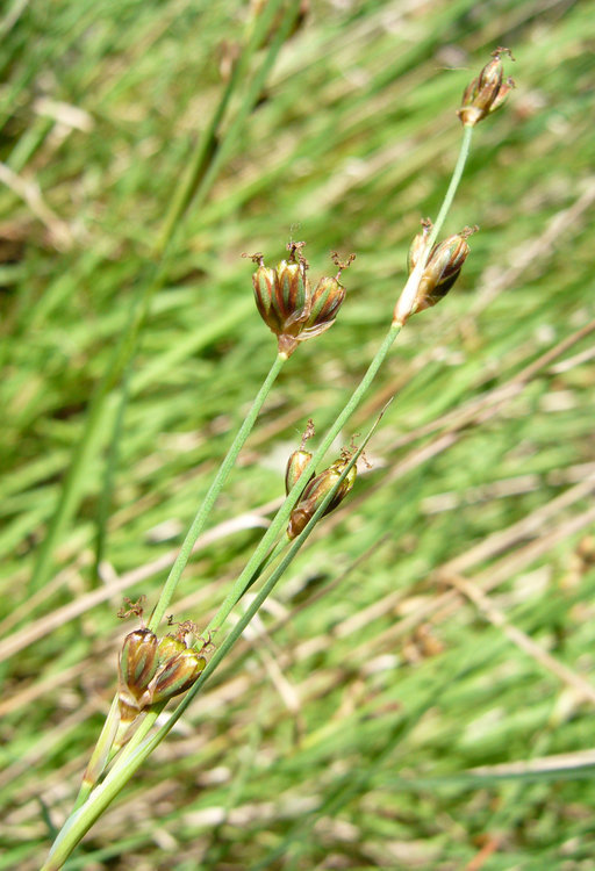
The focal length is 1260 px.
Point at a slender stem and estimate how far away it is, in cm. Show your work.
Location: (302, 483)
Opposite edges: (214, 627), (398, 325)
Span in the image = √((398 − 214)² + (627 − 325)²) = 354 px
True span ≈ 1.4 cm
Distance = focal length × true span ÷ span in the image = 1260 × 1.4 ÷ 354 = 5.0 cm
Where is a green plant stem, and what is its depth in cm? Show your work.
Location: (183, 560)
Opposite edges: (74, 807), (280, 354)
Span in the image = √((280 − 74)² + (807 − 354)²) = 498 px
True span ≈ 2.1 cm
Distance = focal length × true span ÷ span in the image = 1260 × 2.1 ÷ 498 = 5.3 cm
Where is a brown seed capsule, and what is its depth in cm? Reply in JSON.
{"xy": [295, 299], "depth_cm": 5.5}
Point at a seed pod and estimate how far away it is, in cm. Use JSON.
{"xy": [136, 670], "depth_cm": 5.2}
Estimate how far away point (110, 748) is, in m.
0.053
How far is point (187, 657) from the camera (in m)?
0.052
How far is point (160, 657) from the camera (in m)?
0.053
